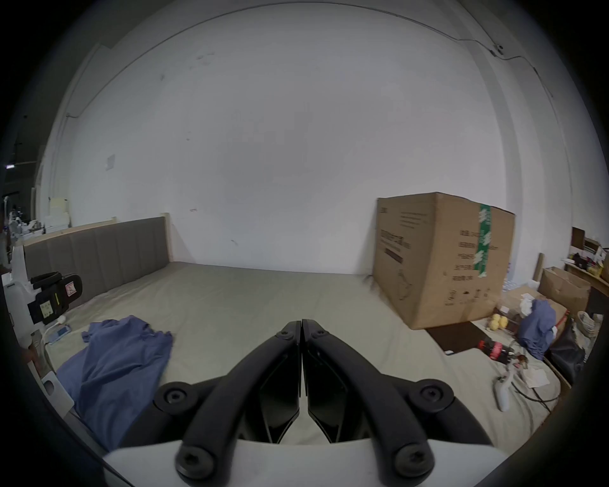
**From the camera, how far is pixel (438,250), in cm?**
~49.1 centimetres

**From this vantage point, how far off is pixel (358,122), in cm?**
~96.1 centimetres

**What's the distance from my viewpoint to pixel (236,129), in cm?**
~101.4 centimetres

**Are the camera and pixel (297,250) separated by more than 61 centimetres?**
yes

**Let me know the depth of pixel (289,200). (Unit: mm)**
~1097 millimetres

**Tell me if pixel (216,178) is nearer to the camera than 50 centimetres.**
no

